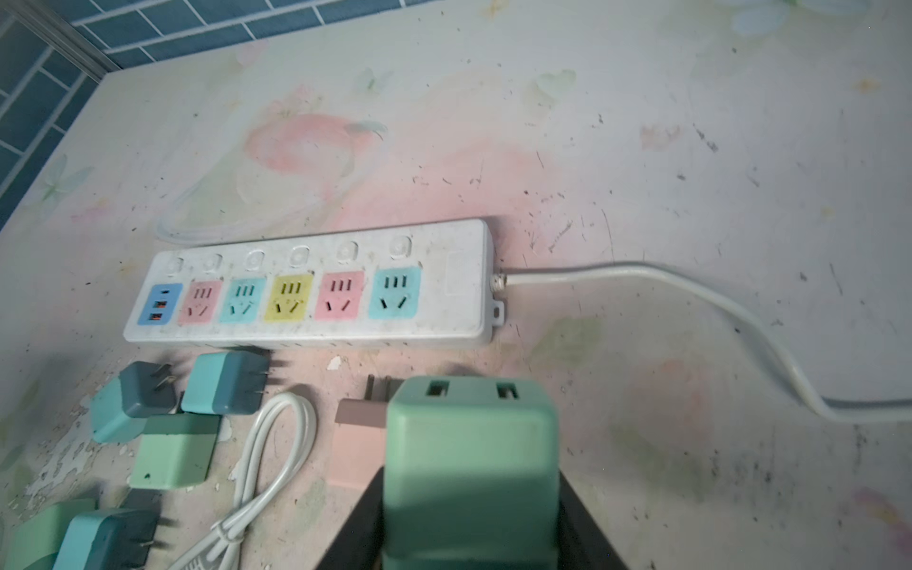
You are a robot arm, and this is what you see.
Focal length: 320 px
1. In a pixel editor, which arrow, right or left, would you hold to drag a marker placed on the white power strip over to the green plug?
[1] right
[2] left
1
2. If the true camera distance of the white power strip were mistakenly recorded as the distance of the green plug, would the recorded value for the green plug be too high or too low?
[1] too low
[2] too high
2
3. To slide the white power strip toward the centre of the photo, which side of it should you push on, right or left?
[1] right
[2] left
2
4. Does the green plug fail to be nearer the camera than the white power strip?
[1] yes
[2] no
2
